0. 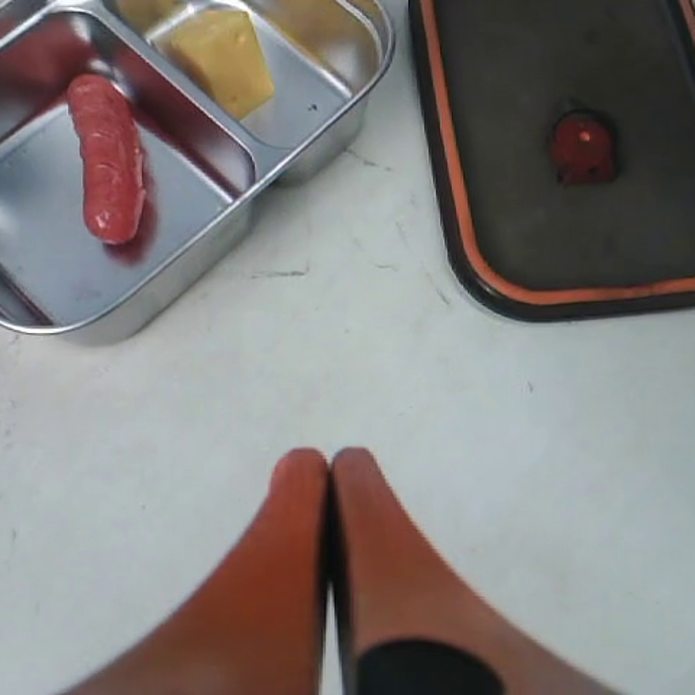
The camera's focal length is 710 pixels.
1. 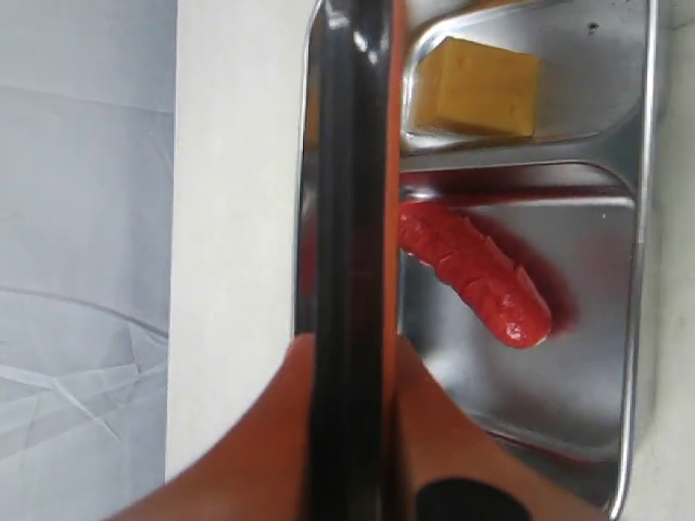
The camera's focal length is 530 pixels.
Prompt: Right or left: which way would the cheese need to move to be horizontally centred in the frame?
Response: left

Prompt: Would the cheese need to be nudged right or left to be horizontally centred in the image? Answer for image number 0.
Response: right

